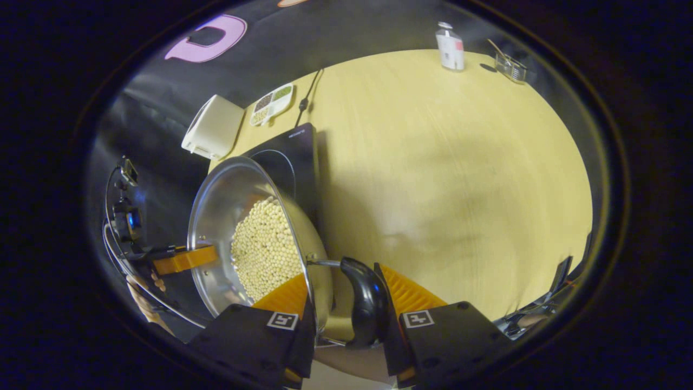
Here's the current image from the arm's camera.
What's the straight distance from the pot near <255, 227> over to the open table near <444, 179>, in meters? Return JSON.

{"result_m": 0.305}

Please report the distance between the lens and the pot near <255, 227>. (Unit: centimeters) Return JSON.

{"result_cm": 24.0}

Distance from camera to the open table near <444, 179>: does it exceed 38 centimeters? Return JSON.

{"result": false}

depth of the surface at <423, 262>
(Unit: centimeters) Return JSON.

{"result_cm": 22.7}

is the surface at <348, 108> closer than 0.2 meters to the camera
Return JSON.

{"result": false}

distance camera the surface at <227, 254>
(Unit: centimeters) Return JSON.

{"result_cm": 25.2}

